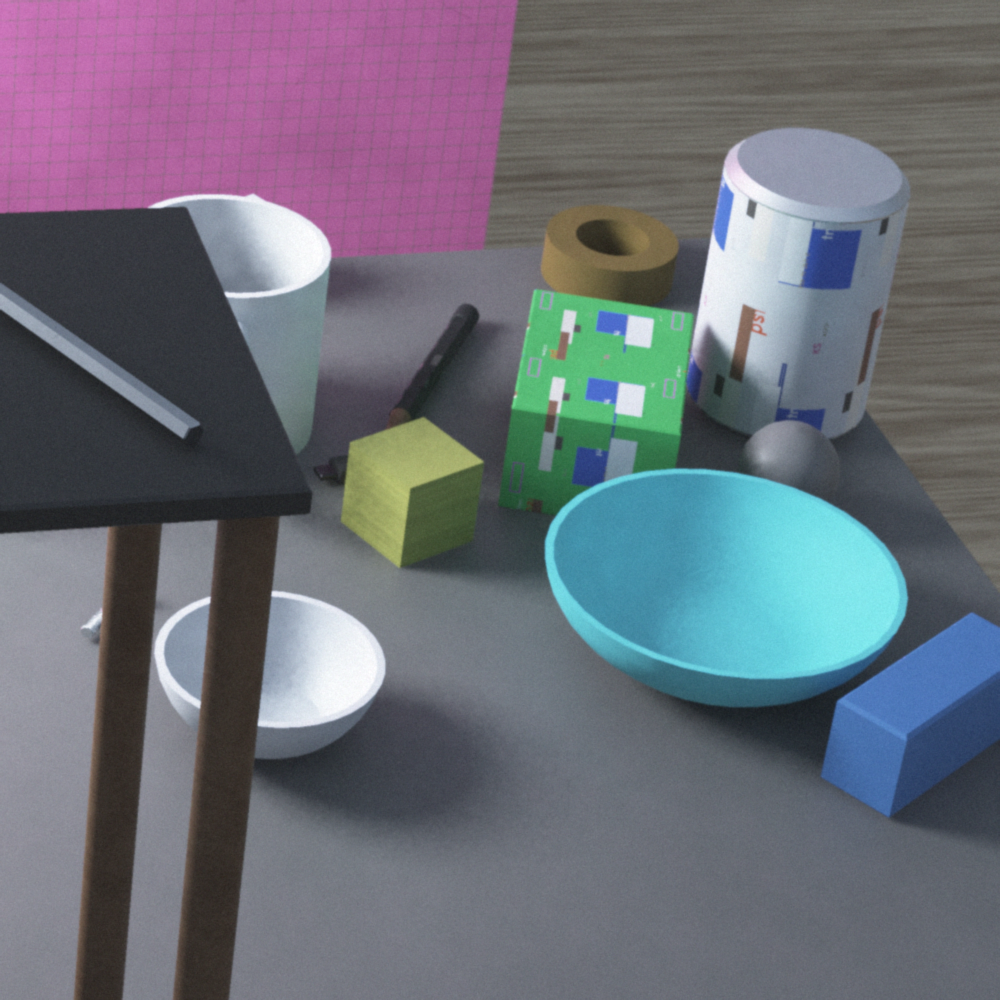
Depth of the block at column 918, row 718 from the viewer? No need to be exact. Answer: 120 centimeters.
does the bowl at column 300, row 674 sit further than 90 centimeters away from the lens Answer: Yes.
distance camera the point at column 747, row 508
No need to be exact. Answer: 132 centimeters.
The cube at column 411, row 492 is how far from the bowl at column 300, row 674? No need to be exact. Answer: 9 centimeters.
